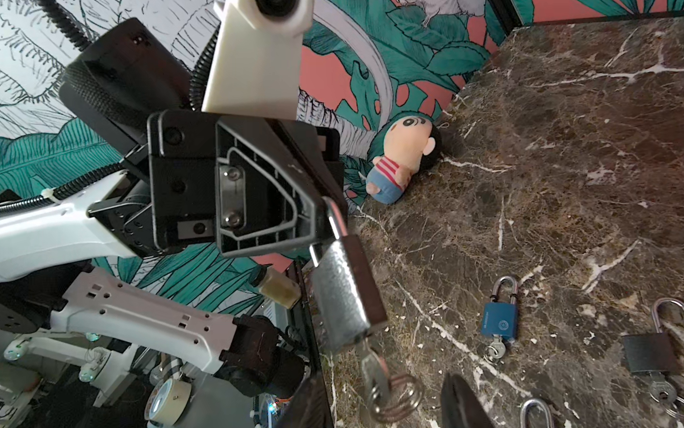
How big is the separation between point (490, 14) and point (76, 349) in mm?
1539

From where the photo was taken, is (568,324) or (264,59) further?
(568,324)

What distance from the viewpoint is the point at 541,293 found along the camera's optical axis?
33.9cm

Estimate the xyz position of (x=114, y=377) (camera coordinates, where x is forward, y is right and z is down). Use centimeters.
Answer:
(120.3, -75.4, 51.1)

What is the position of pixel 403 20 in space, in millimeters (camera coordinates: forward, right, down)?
(670, 132, -382)

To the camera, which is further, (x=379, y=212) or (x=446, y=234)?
(x=379, y=212)

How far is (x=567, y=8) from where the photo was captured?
0.56m

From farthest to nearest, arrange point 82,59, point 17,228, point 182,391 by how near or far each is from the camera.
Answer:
point 182,391 → point 17,228 → point 82,59

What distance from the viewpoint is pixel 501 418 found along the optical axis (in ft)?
1.01

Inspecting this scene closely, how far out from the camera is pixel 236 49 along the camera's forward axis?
16.8cm

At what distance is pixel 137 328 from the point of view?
0.43m

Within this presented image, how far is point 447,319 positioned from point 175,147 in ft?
1.20

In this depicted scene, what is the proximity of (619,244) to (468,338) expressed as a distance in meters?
0.19

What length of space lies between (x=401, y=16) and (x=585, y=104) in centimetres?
40.7

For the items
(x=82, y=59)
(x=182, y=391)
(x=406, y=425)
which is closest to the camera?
(x=82, y=59)

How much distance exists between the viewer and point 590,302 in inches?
11.76

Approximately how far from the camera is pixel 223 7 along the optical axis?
0.17 meters

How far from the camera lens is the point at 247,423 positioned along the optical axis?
0.61m

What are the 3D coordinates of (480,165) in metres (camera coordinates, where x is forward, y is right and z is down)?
(0.522, 0.234, -0.076)

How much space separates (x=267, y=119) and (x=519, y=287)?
0.34 metres

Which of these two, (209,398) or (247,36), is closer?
(247,36)

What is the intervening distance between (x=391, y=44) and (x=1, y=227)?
644mm

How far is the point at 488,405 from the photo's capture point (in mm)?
323
